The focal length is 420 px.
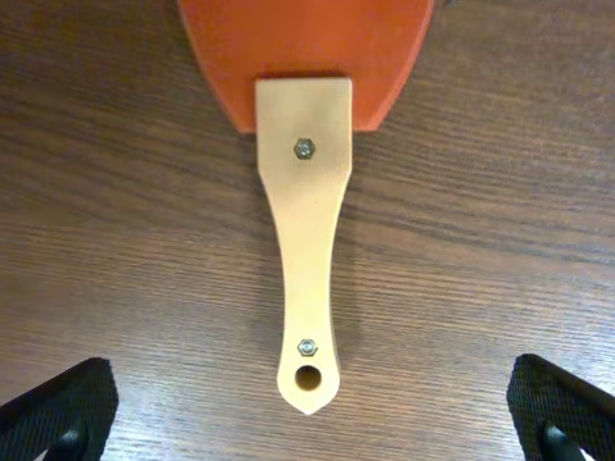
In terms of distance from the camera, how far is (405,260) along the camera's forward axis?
17.0 cm

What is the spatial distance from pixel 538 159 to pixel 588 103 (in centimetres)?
2.7

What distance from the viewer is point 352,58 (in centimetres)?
14.6

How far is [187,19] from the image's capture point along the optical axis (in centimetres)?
14.9

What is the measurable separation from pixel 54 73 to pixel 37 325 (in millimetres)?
110

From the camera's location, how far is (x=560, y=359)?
6.76 inches

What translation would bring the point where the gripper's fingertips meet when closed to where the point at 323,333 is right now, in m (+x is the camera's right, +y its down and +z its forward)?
(0.005, 0.006, 0.065)

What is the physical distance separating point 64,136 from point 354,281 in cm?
13.4

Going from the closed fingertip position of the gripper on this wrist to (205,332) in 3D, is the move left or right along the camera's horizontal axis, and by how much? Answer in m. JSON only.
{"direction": "left", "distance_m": 0.045}

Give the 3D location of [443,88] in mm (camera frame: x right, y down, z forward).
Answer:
(52, -54, 158)

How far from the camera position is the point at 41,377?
0.192 metres

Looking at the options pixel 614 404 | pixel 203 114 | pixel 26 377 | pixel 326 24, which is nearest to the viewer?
pixel 614 404

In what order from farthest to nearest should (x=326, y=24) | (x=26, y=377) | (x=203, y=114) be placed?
(x=26, y=377), (x=203, y=114), (x=326, y=24)

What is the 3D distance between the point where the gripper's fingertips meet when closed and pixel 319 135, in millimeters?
86

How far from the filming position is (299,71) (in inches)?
5.83

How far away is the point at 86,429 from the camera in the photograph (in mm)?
85

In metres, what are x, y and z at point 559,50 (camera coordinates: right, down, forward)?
(0.094, -0.067, 0.152)

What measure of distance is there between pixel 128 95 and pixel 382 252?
0.395 ft

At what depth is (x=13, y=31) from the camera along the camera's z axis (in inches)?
6.57

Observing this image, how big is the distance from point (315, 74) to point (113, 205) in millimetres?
100

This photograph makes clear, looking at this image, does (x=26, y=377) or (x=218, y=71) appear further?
(x=26, y=377)

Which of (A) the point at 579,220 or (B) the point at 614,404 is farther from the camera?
(A) the point at 579,220

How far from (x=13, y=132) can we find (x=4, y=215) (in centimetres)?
3.6

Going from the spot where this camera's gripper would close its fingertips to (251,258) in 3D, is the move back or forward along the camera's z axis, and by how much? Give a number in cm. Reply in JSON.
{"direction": "forward", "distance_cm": 8.0}

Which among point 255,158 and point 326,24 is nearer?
point 326,24

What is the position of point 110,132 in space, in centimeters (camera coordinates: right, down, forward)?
(-8.0, -4.0, 17.1)

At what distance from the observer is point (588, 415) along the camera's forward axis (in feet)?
0.222
